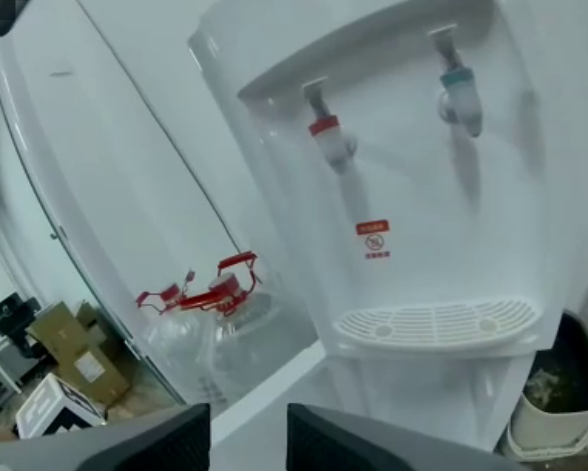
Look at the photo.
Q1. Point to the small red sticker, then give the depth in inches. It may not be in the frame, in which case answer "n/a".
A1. (371, 240), 10.3 inches

